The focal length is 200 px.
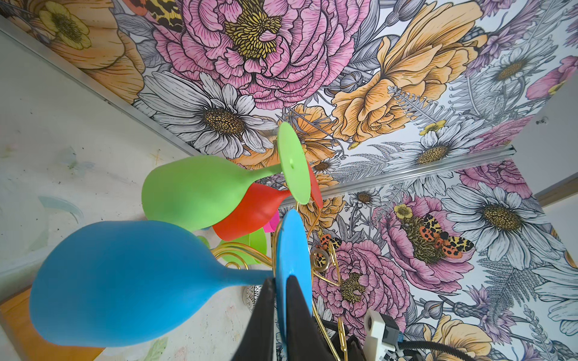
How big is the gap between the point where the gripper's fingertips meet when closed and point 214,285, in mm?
35

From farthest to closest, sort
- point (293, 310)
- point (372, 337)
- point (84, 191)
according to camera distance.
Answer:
point (372, 337) → point (84, 191) → point (293, 310)

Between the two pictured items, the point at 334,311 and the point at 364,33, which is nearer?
the point at 364,33

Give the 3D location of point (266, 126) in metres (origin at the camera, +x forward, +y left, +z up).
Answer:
(0.545, 0.041, 0.118)

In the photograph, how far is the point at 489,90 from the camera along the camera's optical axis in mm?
509

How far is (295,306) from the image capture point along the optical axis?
2.91 inches

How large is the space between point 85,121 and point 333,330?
0.58m

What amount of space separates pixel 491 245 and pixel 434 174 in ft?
0.89

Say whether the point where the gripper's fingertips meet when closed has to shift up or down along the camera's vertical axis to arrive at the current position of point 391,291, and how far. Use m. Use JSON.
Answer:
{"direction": "down", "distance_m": 0.345}

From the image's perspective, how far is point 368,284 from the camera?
76.6cm

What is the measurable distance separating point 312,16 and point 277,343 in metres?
0.76

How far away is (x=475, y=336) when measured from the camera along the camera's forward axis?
0.61m

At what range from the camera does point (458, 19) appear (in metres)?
0.36

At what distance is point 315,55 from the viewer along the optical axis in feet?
1.28

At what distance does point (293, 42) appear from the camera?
36.4 centimetres

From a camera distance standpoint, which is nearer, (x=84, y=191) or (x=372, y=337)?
(x=84, y=191)

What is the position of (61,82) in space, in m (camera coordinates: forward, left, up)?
(0.323, 0.350, 0.136)

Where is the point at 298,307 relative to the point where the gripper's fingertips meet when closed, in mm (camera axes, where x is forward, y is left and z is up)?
(-21, -7, 6)

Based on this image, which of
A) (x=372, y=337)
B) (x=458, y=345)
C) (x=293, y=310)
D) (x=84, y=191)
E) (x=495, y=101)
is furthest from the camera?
(x=458, y=345)

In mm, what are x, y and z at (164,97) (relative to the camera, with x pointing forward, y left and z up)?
(436, 251, 153)

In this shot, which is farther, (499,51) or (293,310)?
(499,51)

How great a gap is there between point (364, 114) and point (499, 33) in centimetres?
26.9

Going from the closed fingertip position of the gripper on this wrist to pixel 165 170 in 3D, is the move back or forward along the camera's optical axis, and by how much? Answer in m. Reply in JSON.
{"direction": "forward", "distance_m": 0.112}

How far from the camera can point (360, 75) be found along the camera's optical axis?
1.431 feet

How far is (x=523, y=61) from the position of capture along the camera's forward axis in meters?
0.44

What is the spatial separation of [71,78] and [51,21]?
0.244ft

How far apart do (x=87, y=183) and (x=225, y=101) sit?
0.28m
